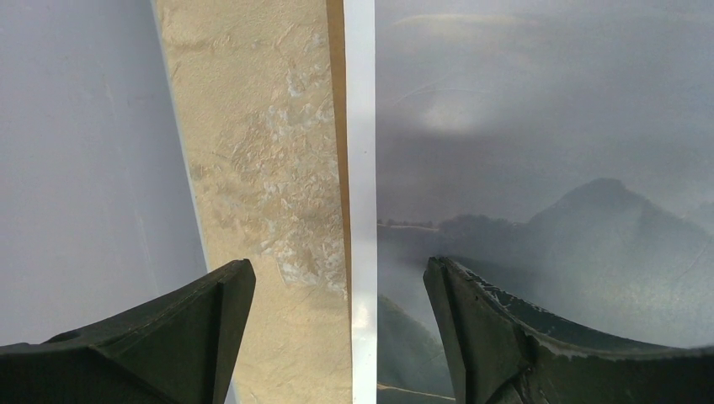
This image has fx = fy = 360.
The real-world distance between the point at (535, 76) and the point at (504, 162) is approximately 1.2 inches.
Relative to the camera, the point at (559, 193) sits at a depth of 5.2 inches.
The depth of the point at (535, 76) is 4.9 inches.
As far as I can tell, the point at (588, 24) is 4.5 inches from the camera.
The additional distance from the camera to the point at (584, 273), beyond the point at (481, 295), is 1.4 inches.
